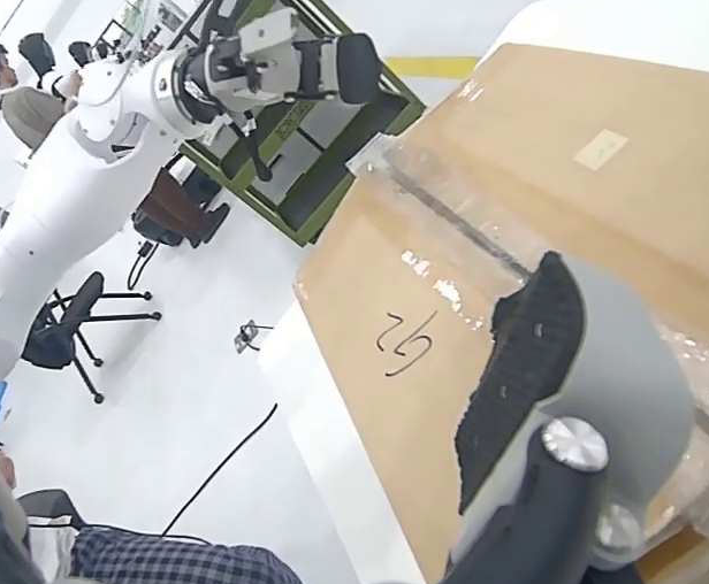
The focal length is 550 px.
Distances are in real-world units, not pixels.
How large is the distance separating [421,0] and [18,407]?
386.9 centimetres

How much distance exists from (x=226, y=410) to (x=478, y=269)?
189.7 cm

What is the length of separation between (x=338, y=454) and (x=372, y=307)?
25.6 cm

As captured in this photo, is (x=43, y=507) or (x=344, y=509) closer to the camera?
(x=344, y=509)

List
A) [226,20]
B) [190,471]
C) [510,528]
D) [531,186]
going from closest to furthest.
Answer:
[510,528] → [531,186] → [226,20] → [190,471]

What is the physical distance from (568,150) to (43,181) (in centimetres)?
44.2

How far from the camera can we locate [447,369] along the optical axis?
0.924ft

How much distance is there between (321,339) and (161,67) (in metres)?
0.271

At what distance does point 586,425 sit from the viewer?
8.2 cm

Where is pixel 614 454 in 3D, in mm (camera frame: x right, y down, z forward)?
(36, 23, 84)

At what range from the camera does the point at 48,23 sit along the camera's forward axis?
503.2cm

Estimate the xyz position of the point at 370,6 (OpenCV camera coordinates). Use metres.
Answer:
(0.085, -1.724, 3.299)

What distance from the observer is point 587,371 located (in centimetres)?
8.4

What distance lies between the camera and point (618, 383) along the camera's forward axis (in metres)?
0.084

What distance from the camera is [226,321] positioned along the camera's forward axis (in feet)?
8.029

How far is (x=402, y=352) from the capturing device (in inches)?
12.40

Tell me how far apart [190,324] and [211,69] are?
242.5cm

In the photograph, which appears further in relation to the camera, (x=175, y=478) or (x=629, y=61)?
(x=175, y=478)

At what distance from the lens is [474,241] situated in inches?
12.17

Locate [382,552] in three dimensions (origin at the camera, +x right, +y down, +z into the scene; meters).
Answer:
(0.020, 0.213, 0.463)

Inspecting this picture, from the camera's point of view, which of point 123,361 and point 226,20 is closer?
point 226,20

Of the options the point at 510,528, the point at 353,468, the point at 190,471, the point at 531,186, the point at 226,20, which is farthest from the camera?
the point at 190,471

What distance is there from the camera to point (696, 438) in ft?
0.607
